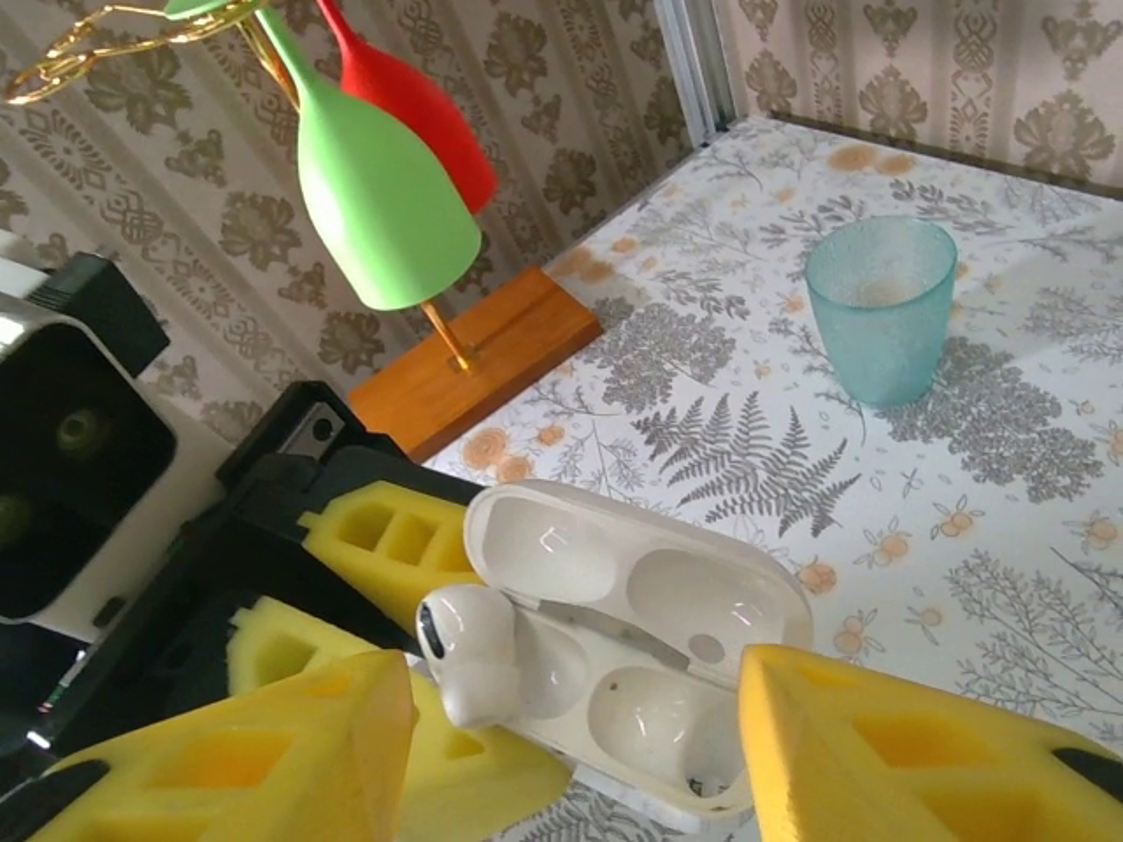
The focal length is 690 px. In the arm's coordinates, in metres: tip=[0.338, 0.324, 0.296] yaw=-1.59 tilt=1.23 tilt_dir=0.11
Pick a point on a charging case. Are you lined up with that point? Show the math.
Charging case: at (641, 606)
Where the gripper would land if it went straight down: (620, 731)
Error right in the picture ≈ 0.008 m
Error up in the picture ≈ 0.014 m
Picture right, in the arm's axes = (cos(yaw), sin(yaw)) = (cos(-1.59), sin(-1.59)) = (-0.019, -1.000)
Picture up, in the arm's axes = (-sin(yaw), cos(yaw)) = (1.000, -0.019)
Move = error right × picture right + error up × picture up = 0.008 × (-0.019, -1.000) + 0.014 × (1.000, -0.019) = (0.014, -0.008) m
Target = tip + move = (0.338, 0.324) + (0.014, -0.008) = (0.352, 0.316) m
Distance to move = √(0.014² + (-0.008)²) = 0.016 m
Lined up (within 0.02 m)? 0.016 < 0.02, so yes
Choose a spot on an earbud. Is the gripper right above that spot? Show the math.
Earbud: at (465, 621)
Where the gripper would land if it went straight down: (620, 731)
Error right in the picture ≈ -0.020 m
Error up in the picture ≈ 0.016 m
Picture right, in the arm's axes = (cos(yaw), sin(yaw)) = (cos(-1.59), sin(-1.59)) = (-0.019, -1.000)
Picture up, in the arm's axes = (-sin(yaw), cos(yaw)) = (1.000, -0.019)
Move = error right × picture right + error up × picture up = -0.020 × (-0.019, -1.000) + 0.016 × (1.000, -0.019) = (0.016, 0.020) m
Target = tip + move = (0.338, 0.324) + (0.016, 0.020) = (0.354, 0.344) m
Distance to move = √(0.016² + 0.020²) = 0.026 m
Lined up (within 0.02 m)? 0.026 ≥ 0.02, so no
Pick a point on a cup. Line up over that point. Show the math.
Cup: at (883, 272)
Where the gripper would land if it went straight down: (620, 731)
Error right in the picture ≈ 0.131 m
Error up in the picture ≈ 0.306 m
Picture right, in the arm's axes = (cos(yaw), sin(yaw)) = (cos(-1.59), sin(-1.59)) = (-0.019, -1.000)
Picture up, in the arm's axes = (-sin(yaw), cos(yaw)) = (1.000, -0.019)
Move = error right × picture right + error up × picture up = 0.131 × (-0.019, -1.000) + 0.306 × (1.000, -0.019) = (0.304, -0.137) m
Target = tip + move = (0.338, 0.324) + (0.304, -0.137) = (0.642, 0.187) m
Distance to move = √(0.304² + (-0.137)²) = 0.333 m
Lined up before moving (within 0.02 m)? 0.333 ≥ 0.02, so no
